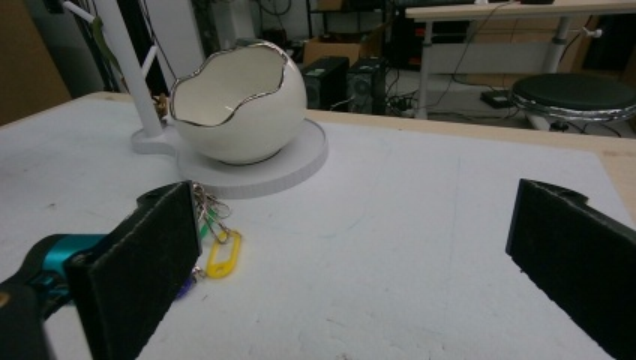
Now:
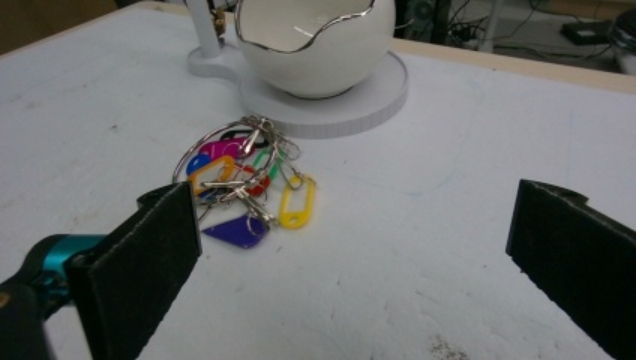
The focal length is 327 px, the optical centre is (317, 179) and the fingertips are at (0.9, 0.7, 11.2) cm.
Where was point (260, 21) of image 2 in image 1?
[193, 103]
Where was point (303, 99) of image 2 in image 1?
[235, 166]
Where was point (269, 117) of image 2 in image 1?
[202, 183]
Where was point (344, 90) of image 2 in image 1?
[270, 155]
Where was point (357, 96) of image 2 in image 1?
[282, 159]
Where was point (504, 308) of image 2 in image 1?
[402, 322]
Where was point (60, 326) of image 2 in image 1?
out of view
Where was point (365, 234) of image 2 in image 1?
[284, 275]
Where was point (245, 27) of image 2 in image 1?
[178, 108]
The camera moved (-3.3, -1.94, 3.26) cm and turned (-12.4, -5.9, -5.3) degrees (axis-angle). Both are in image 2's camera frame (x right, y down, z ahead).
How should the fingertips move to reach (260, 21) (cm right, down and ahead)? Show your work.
Same point in image 1: (193, 103)
Lens distortion: small
With the camera's turn undone = (193, 103) rotated by (12.4, 5.9, 5.3) degrees = (233, 17)
Shift in x = 233 - 260 = -27 px
Pixels from centre = 233 - 317 = -84 px
Depth = (focal length · move right - pixels from centre · move ahead) / shift = (327 · (-3.3) - (-84) · 3.26) / (-27) = (-1079.1 - (-273.84)) / (-27) = -805.26 / (-27) = 29.8 cm
Right of the camera = (x - centre x) · depth / focal length = (260 - 317) · 29.8 / 327 = -5.2 cm
Down from the camera = (y - centre y) · depth / focal length = (21 - 179) · 29.8 / 327 = -14.4 cm
Offset = (right, down, depth) - fingertips = (-5.2, -14.4, 29.8) - (0.9, 0.7, 11.2) = (-6.1, -15.1, 18.6) cm
Between the fingers? no
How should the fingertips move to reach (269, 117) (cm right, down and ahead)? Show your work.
Same point in image 1: (202, 183)
Lens distortion: small
With the camera's turn undone = (202, 183) rotated by (12.4, 5.9, 5.3) degrees = (240, 103)
Shift in x = 240 - 269 = -29 px
Pixels from centre = 240 - 317 = -77 px
Depth = (focal length · move right - pixels from centre · move ahead) / shift = (327 · (-3.3) - (-77) · 3.26) / (-29) = (-1079.1 - (-251.02)) / (-29) = -828.08 / (-29) = 28.6 cm
Right of the camera = (x - centre x) · depth / focal length = (269 - 317) · 28.6 / 327 = -4.2 cm
Down from the camera = (y - centre y) · depth / focal length = (117 - 179) · 28.6 / 327 = -5.4 cm
Offset = (right, down, depth) - fingertips = (-4.2, -5.4, 28.6) - (0.9, 0.7, 11.2) = (-5.1, -6.1, 17.4) cm
Between the fingers? no
